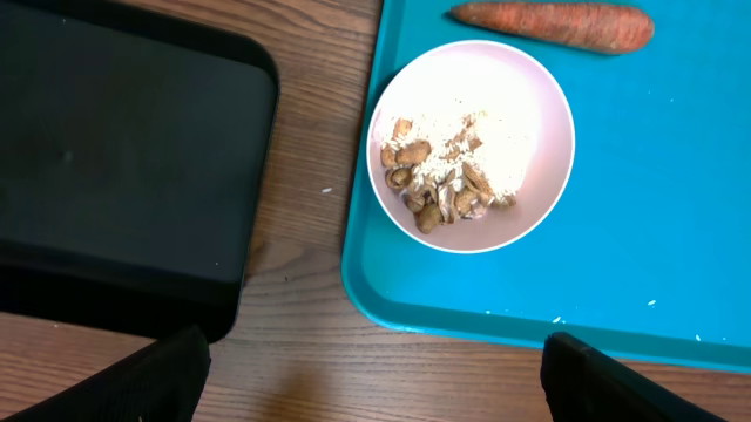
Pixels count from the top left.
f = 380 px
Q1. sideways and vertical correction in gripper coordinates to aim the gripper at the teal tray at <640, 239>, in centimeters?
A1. right by 20 centimeters, down by 7 centimeters

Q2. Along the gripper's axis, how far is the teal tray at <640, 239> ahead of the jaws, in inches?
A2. 7 inches

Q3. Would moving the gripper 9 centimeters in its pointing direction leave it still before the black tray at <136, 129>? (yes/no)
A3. yes

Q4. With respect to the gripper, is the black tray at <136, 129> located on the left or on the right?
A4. left

